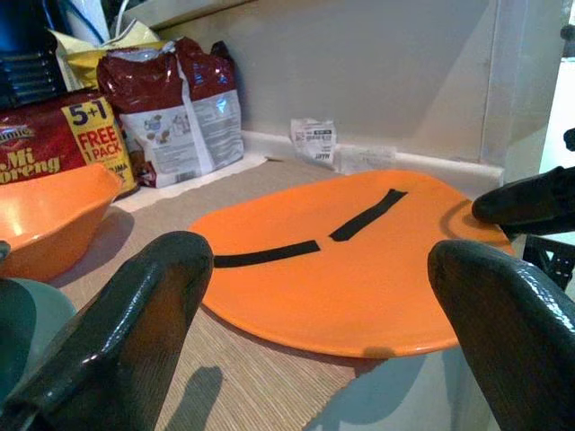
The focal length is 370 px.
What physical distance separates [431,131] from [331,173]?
12.5 centimetres

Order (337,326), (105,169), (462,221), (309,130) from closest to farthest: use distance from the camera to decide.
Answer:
(337,326)
(462,221)
(105,169)
(309,130)

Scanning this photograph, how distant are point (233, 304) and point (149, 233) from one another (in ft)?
0.56

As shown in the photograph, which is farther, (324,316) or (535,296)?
(324,316)

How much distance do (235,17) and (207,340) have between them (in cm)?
43.7

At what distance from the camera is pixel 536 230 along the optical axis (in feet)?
0.77

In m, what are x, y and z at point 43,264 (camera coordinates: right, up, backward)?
(-0.185, -0.037, -0.270)

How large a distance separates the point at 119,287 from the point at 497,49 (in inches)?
12.09

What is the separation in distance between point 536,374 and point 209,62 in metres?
0.51

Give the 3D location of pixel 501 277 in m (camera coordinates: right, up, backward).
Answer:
(0.042, -0.013, -0.073)

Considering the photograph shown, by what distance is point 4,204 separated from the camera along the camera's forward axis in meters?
0.36

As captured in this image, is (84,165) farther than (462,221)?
Yes

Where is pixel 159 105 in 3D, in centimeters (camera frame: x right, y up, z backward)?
(-16.5, 13.6, -45.5)

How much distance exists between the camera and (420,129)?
1.125 ft

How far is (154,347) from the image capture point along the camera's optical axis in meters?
0.07

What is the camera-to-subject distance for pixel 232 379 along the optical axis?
185 millimetres

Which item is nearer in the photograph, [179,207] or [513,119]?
[513,119]

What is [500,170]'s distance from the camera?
0.30 meters

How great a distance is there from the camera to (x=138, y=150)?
1.568 feet

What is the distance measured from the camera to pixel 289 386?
6.94 inches

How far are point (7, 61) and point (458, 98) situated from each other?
614mm

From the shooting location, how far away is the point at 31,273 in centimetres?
26.8

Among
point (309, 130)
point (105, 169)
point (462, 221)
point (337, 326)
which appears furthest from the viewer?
point (309, 130)
